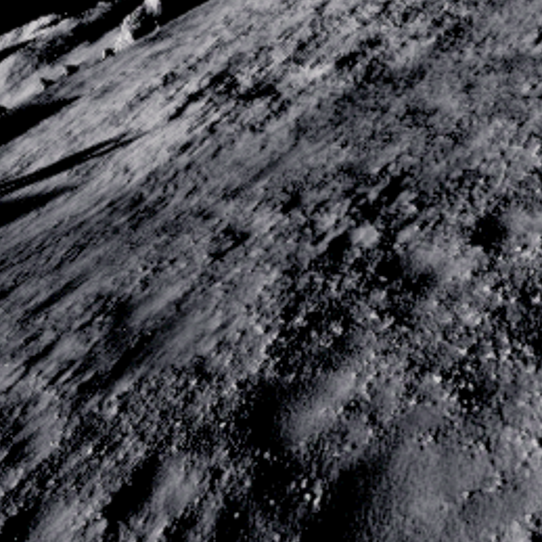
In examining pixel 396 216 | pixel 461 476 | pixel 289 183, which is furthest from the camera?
pixel 289 183

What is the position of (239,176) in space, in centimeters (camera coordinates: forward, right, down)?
(1319, -59, -190)

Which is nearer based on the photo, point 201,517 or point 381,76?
point 201,517

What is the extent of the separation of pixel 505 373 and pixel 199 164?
12091mm

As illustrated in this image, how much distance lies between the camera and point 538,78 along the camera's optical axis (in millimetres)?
10365

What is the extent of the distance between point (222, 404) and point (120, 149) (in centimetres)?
1935

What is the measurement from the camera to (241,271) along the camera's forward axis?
872 cm

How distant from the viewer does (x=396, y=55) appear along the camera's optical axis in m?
16.6

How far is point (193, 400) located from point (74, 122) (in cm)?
3827

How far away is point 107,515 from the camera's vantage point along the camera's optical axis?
525 centimetres

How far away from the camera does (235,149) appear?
15.5 meters

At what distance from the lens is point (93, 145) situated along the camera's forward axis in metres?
28.4

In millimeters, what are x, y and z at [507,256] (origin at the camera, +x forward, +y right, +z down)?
(6168, 2223, -153)

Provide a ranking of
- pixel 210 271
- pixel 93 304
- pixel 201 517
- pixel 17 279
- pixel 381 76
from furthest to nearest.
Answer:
1. pixel 381 76
2. pixel 17 279
3. pixel 93 304
4. pixel 210 271
5. pixel 201 517

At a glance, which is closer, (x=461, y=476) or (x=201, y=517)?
(x=461, y=476)

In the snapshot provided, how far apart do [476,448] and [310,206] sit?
19.8ft

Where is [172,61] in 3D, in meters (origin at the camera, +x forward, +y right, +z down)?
(43.32, -6.33, -13.76)

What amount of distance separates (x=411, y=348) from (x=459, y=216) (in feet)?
7.90

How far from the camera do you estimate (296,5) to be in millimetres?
36221

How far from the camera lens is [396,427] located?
472 centimetres

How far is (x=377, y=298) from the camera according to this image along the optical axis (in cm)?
652

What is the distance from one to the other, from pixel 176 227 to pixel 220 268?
10.3 ft

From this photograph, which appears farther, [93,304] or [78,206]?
[78,206]
